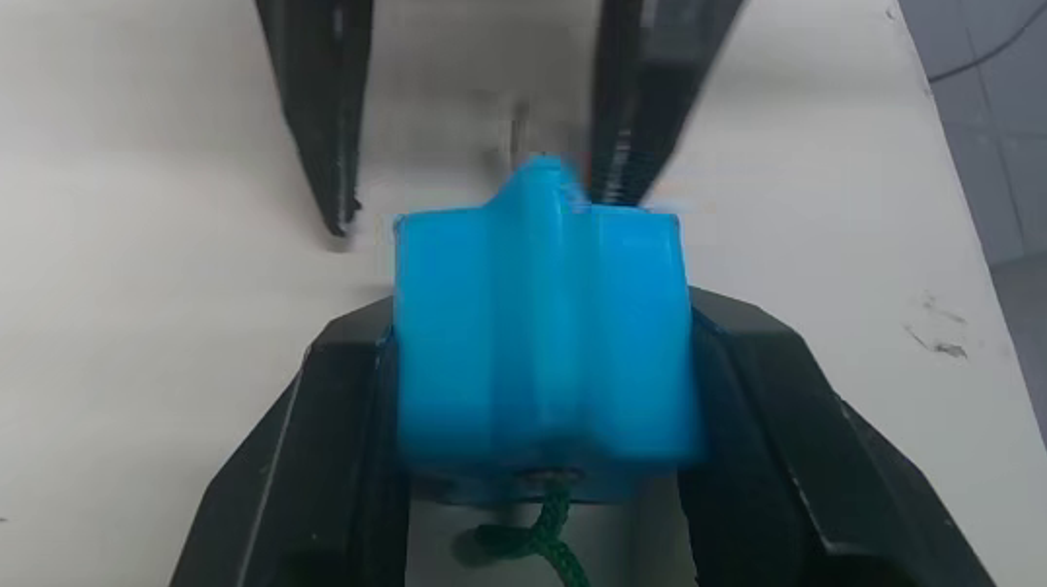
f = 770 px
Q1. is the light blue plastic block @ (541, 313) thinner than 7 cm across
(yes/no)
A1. yes

